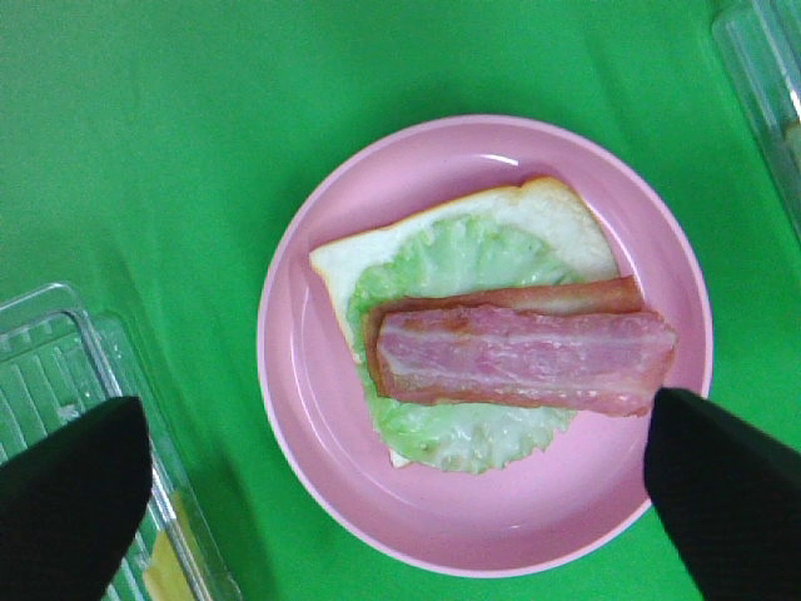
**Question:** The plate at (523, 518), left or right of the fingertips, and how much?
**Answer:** 6 centimeters right

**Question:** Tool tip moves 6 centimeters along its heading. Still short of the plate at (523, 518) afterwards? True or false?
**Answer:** True

